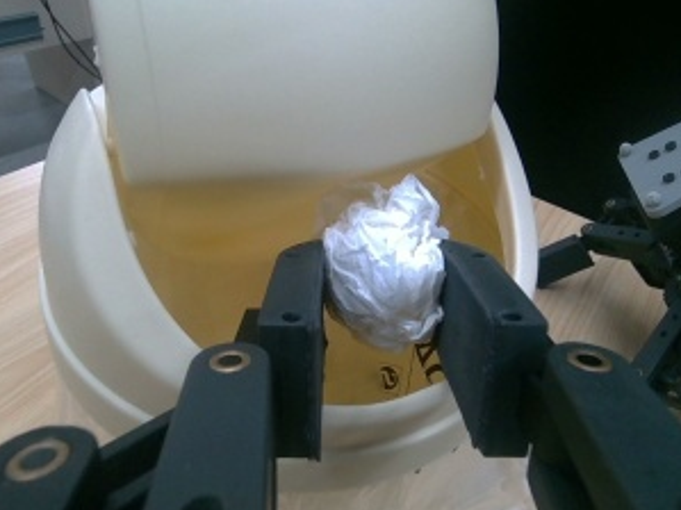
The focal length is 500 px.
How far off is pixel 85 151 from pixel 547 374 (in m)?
0.089

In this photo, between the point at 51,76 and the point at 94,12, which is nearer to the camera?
the point at 94,12

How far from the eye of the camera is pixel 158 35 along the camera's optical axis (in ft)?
0.269

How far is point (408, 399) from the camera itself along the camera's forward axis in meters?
0.093

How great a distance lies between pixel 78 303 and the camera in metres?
0.096

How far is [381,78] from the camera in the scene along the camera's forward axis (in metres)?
0.092

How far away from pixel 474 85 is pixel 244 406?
8.2 centimetres

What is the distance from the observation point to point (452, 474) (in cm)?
22.8

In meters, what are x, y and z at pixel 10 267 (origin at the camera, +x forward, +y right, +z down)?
(0.308, -0.210, 0.008)

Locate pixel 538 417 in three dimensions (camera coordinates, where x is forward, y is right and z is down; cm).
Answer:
(7.3, 2.9, 2.4)

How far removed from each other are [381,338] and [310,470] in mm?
27

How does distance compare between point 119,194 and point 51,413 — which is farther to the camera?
point 51,413

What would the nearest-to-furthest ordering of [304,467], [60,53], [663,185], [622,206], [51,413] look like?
[304,467] → [663,185] → [51,413] → [622,206] → [60,53]

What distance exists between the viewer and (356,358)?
0.108m

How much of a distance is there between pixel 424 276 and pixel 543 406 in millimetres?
32

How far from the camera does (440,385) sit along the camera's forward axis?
0.088m

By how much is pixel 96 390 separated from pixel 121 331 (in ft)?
0.065

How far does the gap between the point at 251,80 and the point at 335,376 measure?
6.2 centimetres

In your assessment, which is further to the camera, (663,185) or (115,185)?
(663,185)

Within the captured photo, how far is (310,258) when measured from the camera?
9.5 cm

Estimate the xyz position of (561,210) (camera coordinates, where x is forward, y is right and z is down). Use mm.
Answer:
(402, 178, -36)

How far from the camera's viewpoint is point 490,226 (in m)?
0.149

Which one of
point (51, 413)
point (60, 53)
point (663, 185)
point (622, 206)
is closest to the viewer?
point (663, 185)
